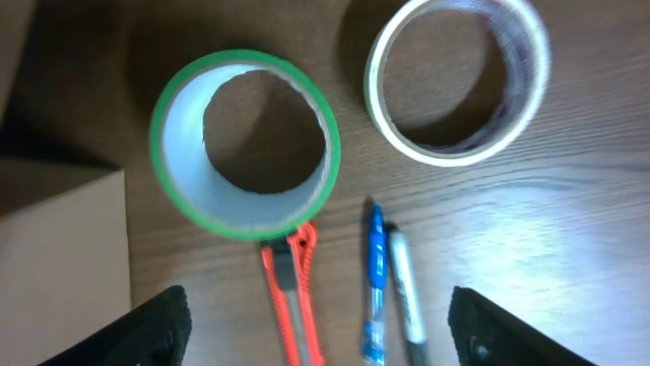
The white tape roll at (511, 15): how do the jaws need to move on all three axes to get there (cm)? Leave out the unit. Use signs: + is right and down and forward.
9.3, -7.9, 11.0
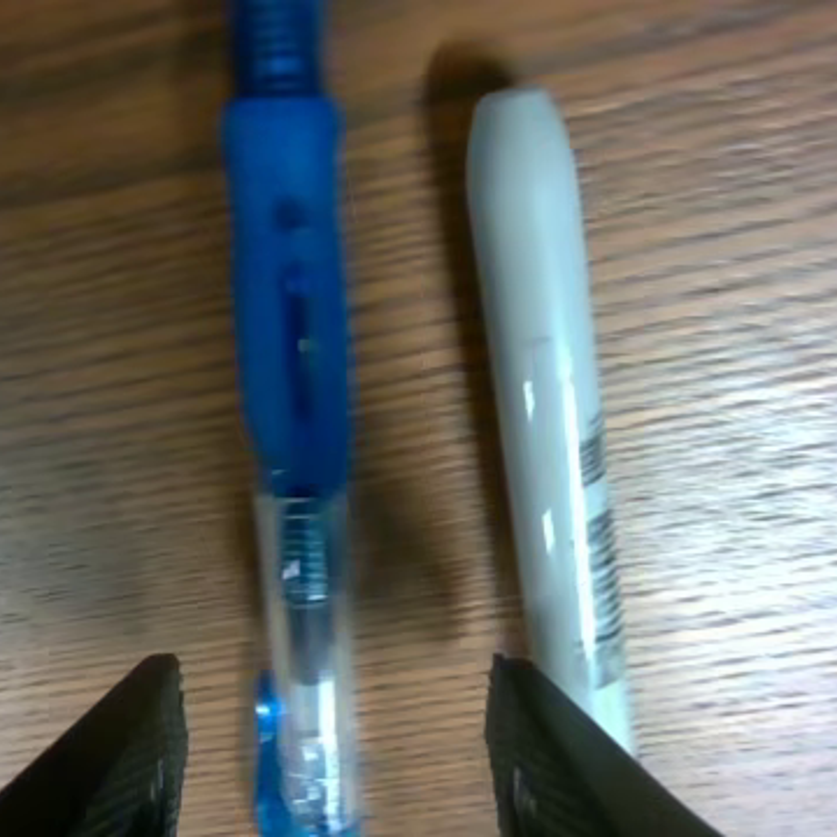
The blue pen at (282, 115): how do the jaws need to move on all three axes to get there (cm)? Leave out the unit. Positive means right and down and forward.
-0.5, -6.7, 0.5
